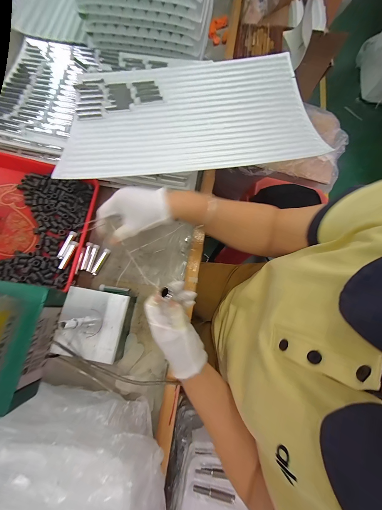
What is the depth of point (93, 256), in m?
0.431
